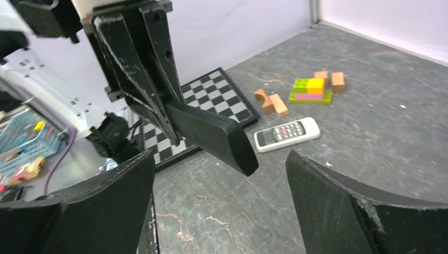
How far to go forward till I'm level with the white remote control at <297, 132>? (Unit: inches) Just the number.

8

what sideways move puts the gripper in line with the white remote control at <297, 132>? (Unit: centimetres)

right: 16

